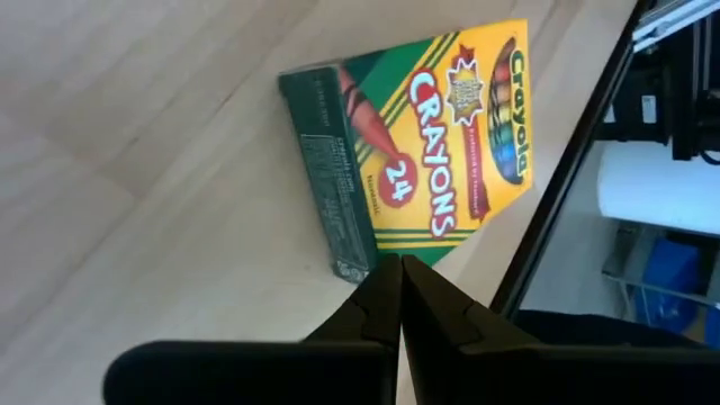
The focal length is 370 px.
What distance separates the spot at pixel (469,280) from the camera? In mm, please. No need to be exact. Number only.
199
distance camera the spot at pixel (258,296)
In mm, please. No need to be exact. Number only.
115
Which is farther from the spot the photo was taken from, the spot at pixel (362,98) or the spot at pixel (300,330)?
spot at pixel (300,330)
